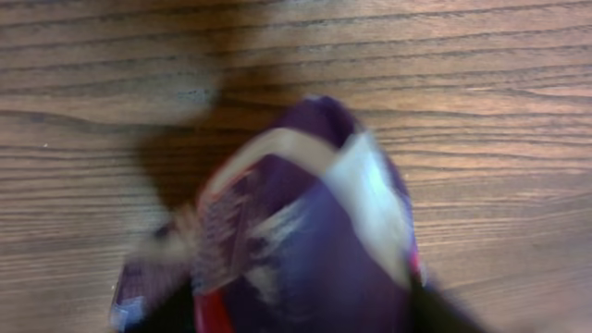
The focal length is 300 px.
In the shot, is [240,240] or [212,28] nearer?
[240,240]

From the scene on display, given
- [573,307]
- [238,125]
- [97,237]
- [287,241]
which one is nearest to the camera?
[287,241]

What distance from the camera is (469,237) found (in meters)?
0.20

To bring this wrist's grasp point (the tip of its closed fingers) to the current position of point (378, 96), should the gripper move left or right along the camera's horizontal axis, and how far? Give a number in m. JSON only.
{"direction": "right", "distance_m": 0.035}

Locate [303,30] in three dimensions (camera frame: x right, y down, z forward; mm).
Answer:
(2, -49, 107)

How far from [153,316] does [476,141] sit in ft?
0.51

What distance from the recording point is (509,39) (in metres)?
0.12

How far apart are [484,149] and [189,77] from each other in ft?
0.48

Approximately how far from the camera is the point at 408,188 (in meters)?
0.16

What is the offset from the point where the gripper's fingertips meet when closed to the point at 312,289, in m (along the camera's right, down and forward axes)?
(0.004, -0.007, -0.030)

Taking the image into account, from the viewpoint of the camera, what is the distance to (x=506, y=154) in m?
0.16

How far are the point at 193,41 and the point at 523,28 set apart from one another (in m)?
0.13

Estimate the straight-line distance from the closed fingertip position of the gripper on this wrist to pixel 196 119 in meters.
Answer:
0.07

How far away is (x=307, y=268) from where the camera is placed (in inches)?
2.66

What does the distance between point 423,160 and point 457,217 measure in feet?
0.20

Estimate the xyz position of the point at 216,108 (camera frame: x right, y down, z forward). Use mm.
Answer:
(-32, -23, 118)

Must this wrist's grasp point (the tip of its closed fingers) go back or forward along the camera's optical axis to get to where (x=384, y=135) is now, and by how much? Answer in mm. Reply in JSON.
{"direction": "forward", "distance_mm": 44}

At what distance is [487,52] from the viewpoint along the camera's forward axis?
0.403ft

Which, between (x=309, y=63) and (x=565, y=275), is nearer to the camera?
(x=309, y=63)

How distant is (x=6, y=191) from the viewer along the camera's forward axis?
0.12 m

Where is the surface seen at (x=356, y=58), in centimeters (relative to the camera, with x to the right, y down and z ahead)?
(2.3, -4.2, 11.6)

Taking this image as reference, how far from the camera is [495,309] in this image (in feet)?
0.92

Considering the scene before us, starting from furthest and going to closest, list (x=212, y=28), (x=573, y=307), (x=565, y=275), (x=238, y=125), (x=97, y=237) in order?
(x=573, y=307) > (x=565, y=275) > (x=97, y=237) > (x=238, y=125) > (x=212, y=28)

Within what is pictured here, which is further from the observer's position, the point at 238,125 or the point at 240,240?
the point at 238,125

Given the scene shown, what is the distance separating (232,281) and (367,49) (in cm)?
9.4

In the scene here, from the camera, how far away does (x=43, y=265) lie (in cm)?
15.3

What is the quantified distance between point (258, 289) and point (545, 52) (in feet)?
0.49
